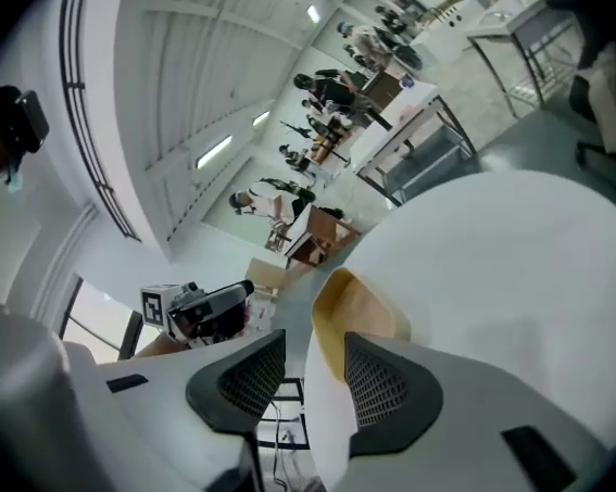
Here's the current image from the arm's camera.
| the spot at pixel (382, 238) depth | 27.3 cm |
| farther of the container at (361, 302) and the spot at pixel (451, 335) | The container at (361, 302) |
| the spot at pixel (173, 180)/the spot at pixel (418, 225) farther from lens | The spot at pixel (173, 180) |
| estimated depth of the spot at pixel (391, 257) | 24.1 cm |
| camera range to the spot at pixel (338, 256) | 166.4 cm |
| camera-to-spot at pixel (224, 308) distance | 22.4 cm |
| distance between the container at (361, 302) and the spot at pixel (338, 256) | 143.5 cm |
